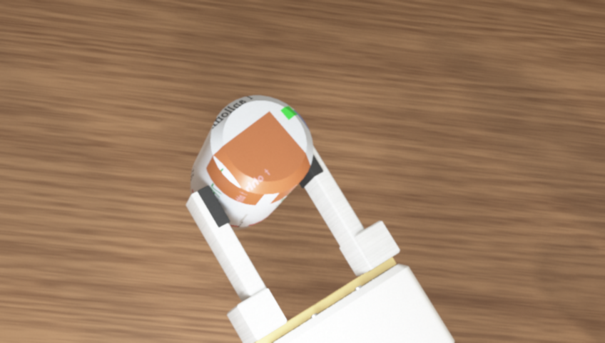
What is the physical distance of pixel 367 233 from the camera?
0.486 metres

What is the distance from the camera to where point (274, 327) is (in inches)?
17.69

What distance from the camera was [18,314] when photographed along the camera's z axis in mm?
645

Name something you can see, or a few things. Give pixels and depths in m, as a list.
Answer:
- jar [253, 158]: 0.443 m

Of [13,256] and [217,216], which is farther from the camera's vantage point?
[13,256]

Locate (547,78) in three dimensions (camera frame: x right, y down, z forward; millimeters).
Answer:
(261, -99, 818)

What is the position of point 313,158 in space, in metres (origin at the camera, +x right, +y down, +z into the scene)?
(0.007, -0.008, 0.495)

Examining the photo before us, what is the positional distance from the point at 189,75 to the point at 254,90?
6.6cm

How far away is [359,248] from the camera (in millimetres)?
486

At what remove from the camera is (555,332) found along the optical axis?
2.314 ft

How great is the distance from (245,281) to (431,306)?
0.386 feet

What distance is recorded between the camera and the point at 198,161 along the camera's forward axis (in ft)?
1.587

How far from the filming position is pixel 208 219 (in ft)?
1.518

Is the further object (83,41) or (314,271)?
(83,41)

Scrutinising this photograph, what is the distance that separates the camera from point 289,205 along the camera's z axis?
719 mm

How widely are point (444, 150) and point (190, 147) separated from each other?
24.9 cm

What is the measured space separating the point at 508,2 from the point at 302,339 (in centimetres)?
54.4
